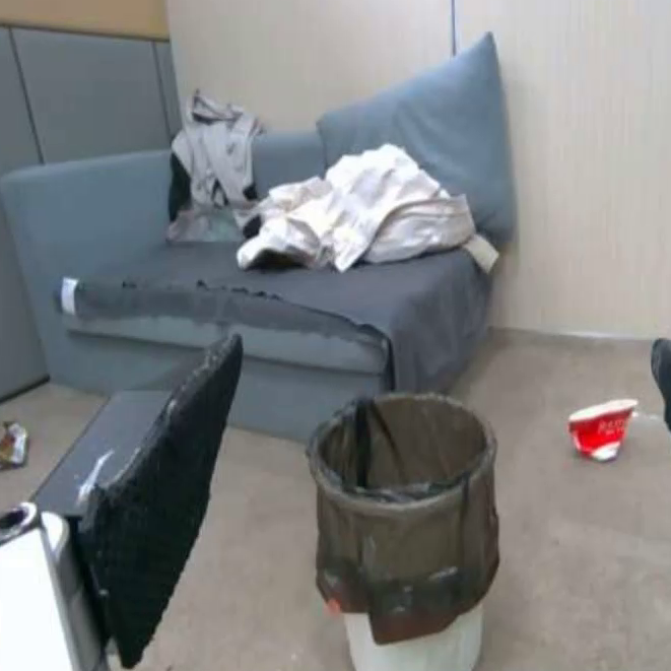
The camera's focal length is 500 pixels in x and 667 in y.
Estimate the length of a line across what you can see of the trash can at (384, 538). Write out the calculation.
True size ≈ 23.2 cm
Edges: (317, 540), (499, 535)
Size in pixels = √((499 − 317)² + (540 − 535)²) = 182 px
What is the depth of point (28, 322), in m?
1.750
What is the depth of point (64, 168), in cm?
165.4
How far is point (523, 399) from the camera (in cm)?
131.0
